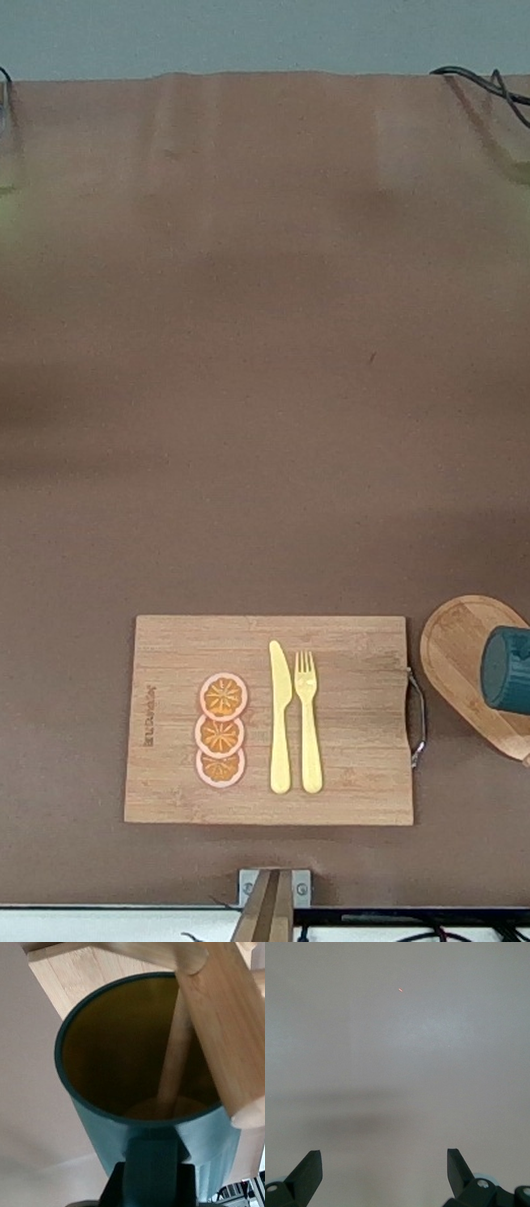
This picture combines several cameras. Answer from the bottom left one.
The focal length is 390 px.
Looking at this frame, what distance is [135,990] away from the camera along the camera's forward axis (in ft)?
0.587

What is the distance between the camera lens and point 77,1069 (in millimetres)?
179

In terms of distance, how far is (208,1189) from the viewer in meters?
0.182

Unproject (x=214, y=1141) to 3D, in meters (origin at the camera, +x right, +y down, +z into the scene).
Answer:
(0.032, 0.026, 0.153)

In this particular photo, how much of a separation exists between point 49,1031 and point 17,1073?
0.103 meters

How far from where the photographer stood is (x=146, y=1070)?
0.217 meters

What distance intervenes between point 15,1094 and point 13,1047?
127mm

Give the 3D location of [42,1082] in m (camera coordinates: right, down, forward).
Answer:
(-0.137, 0.012, 0.624)

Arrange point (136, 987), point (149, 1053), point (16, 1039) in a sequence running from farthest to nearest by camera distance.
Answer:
point (16, 1039) > point (149, 1053) > point (136, 987)

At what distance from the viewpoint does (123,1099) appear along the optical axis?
8.62 inches

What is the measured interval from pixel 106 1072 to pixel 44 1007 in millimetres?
304

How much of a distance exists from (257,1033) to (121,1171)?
0.079 m

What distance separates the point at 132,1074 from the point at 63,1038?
58 mm

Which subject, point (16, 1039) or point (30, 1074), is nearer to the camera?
point (16, 1039)

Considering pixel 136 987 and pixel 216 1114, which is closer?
pixel 216 1114

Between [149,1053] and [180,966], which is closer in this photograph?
[180,966]

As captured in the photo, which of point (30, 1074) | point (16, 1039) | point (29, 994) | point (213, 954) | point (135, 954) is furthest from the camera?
point (30, 1074)

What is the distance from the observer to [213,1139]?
0.151 m

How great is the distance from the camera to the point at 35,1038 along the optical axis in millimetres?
527

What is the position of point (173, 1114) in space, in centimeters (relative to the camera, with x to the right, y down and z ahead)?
(1.8, 1.7, 17.1)

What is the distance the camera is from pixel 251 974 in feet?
0.400

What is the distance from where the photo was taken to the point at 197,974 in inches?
4.84

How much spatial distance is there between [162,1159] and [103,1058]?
73mm
